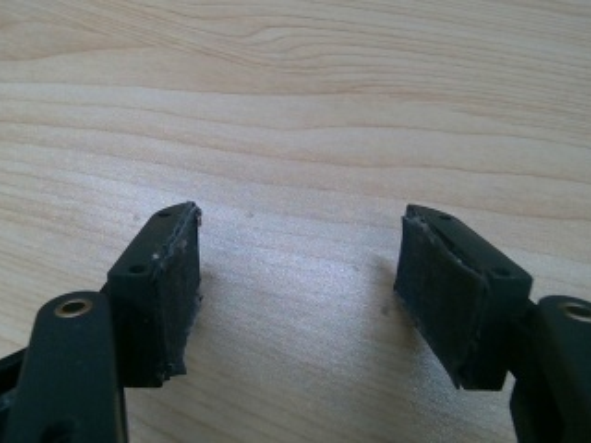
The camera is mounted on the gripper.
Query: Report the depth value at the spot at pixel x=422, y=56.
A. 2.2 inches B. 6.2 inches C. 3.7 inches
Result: B. 6.2 inches
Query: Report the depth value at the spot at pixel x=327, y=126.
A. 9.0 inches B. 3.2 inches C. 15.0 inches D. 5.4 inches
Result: D. 5.4 inches
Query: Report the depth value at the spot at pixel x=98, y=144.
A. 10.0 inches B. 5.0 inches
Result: B. 5.0 inches
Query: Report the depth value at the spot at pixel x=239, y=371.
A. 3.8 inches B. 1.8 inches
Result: A. 3.8 inches
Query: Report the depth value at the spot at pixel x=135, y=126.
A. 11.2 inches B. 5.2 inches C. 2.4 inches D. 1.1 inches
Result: B. 5.2 inches
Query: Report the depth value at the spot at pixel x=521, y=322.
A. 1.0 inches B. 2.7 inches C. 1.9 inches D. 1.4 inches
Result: B. 2.7 inches
